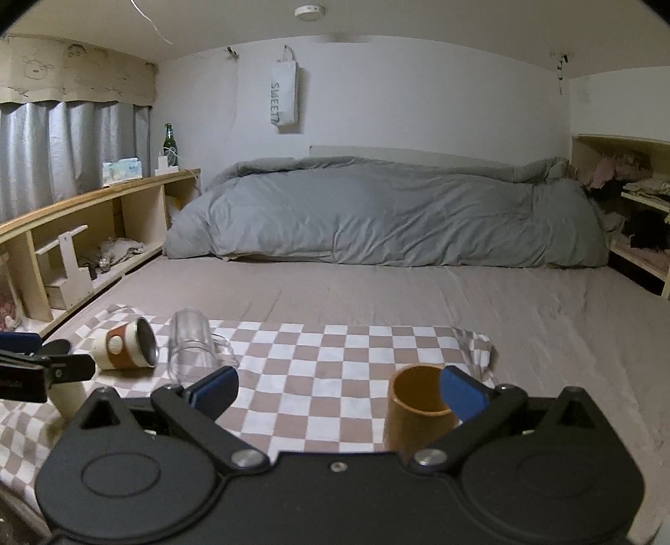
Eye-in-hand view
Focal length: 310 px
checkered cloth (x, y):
(318, 369)
